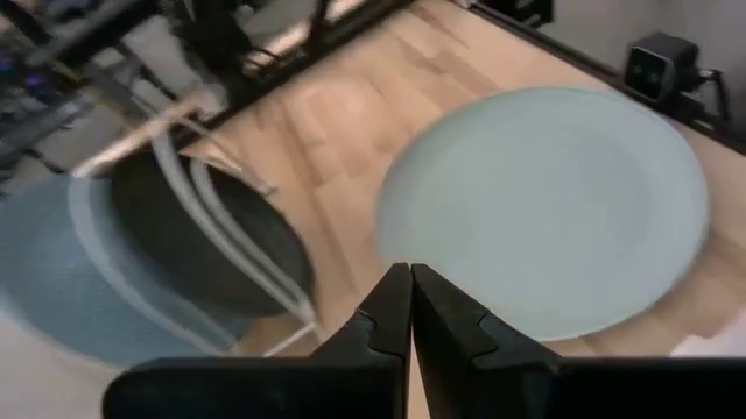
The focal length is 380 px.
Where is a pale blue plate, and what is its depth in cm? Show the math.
Pixel: (548, 210)
Opposite edges: (420, 135), (684, 272)
Span in the image = sqrt((684 - 420)^2 + (272 - 135)^2) = 297 px
Real span ≈ 26.6 cm
Distance from the camera = focal length * real span / span in the image = 380 * 26.6 / 297 = 34.0 cm
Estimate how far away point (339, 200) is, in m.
0.435
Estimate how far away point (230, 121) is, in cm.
64.6
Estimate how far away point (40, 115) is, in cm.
285.5
